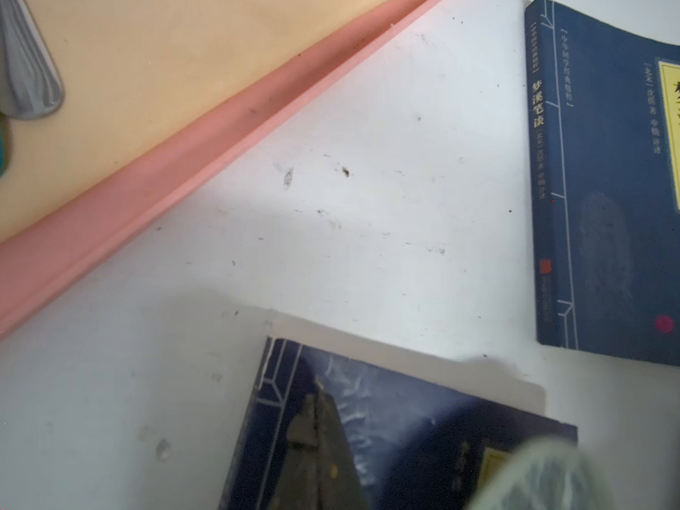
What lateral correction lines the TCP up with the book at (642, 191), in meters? 0.174 to the right
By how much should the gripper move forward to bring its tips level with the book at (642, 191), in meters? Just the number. 0.092
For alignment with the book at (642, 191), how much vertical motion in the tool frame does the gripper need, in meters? 0.036 up
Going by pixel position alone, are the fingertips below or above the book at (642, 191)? below
